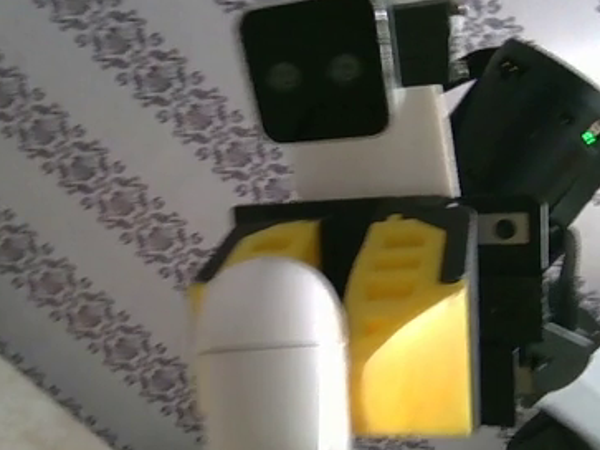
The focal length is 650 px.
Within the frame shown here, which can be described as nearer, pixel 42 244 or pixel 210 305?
pixel 210 305

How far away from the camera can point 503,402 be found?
0.185 m

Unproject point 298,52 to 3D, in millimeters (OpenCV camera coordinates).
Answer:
(-1, -49, 190)

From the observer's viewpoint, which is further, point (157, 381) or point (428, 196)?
point (157, 381)

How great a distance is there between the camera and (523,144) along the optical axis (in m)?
0.256

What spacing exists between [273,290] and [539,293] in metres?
0.118

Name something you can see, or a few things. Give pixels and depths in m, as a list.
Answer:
- white charging case [271,406]: 0.090 m

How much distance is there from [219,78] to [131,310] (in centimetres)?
28.8

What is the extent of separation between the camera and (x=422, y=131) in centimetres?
20.3

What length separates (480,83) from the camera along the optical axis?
0.880 ft

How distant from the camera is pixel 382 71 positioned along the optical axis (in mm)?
187

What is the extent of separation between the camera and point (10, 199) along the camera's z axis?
2.407 feet

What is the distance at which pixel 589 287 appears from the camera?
767mm

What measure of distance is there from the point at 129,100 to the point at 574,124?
1.830ft

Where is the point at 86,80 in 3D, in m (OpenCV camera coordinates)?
(-0.236, -0.160, 0.712)

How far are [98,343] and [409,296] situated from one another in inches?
27.27

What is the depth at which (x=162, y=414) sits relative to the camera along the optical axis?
790mm

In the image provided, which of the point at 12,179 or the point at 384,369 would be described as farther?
the point at 12,179
